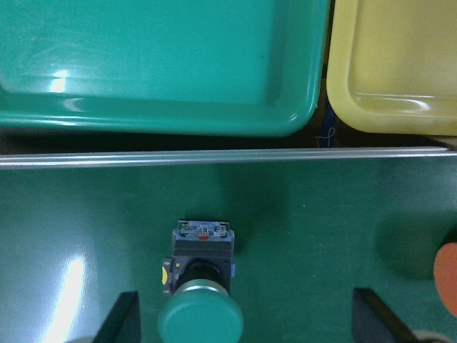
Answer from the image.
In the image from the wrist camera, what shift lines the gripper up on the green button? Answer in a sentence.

0.020m left and 0.013m down should do it.

